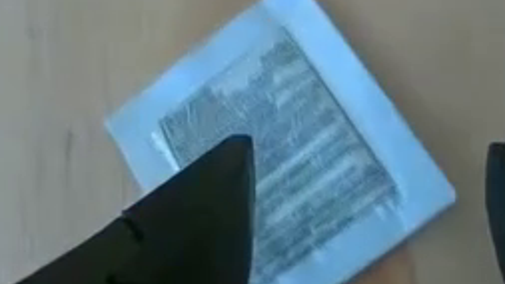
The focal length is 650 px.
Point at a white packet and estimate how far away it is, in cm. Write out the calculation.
Pixel: (274, 83)
Endpoints: (189, 55), (349, 277)
Size in pixels = √((349 − 189)² + (277 − 55)²) = 274 px
Physical size ≈ 5.7 cm
Distance = focal length × physical size ÷ size in pixels = 650 × 5.7 ÷ 274 = 13.5 cm
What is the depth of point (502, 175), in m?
0.098
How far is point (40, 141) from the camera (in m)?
0.149
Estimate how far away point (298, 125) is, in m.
0.130
